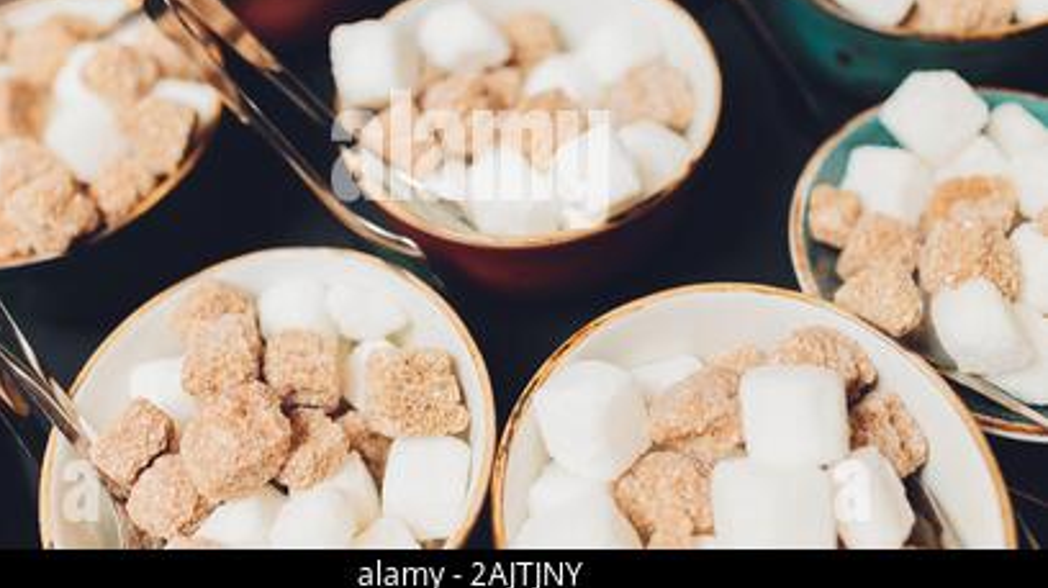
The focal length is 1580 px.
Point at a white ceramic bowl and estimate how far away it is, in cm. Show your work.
Position in the image: (764, 327)
Opposite edges: (548, 363), (979, 435)
Span in pixels = √((979 − 548)² + (435 − 363)²) = 437 px
Actual span ≈ 9.4 cm
Distance from the camera = focal length × actual span ÷ span in pixels = 1580 × 9.4 ÷ 437 = 34.0 cm
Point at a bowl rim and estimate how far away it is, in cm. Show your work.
Position in the image: (733, 288)
Opposite edges: (532, 381), (964, 406)
Span in pixels = √((964 − 532)² + (406 − 381)²) = 433 px
Actual span ≈ 9.5 cm
Distance from the camera = focal length × actual span ÷ span in pixels = 1580 × 9.5 ÷ 433 = 34.7 cm
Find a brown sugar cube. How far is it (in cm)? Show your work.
Position in the image: (237, 442)
Opposite edges: (201, 494), (273, 391)
Span in pixels = √((273 − 201)² + (494 − 391)²) = 126 px
Actual span ≈ 2.7 cm
Distance from the camera = focal length × actual span ÷ span in pixels = 1580 × 2.7 ÷ 126 = 33.9 cm
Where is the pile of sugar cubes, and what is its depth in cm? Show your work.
Position in the image: (723, 455)
Opposite edges: (543, 471), (923, 445)
Span in pixels = √((923 − 543)² + (471 − 445)²) = 381 px
Actual span ≈ 8.0 cm
Distance from the camera = focal length × actual span ÷ span in pixels = 1580 × 8.0 ÷ 381 = 33.2 cm
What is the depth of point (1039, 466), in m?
0.36
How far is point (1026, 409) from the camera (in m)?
0.34
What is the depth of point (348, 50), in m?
0.41
